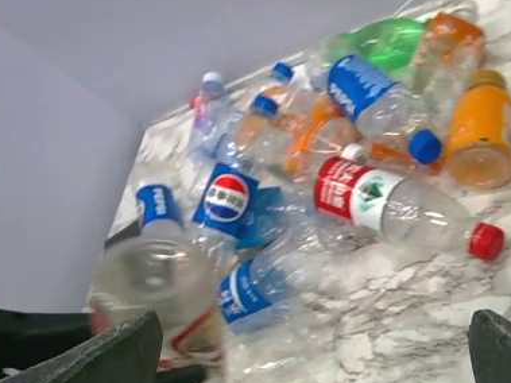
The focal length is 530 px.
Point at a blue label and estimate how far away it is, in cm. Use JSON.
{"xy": [357, 84], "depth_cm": 56.0}
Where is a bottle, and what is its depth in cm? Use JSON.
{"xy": [483, 147], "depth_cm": 46.7}
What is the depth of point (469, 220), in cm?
47.9
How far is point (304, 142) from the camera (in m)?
0.600
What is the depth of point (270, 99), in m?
0.622
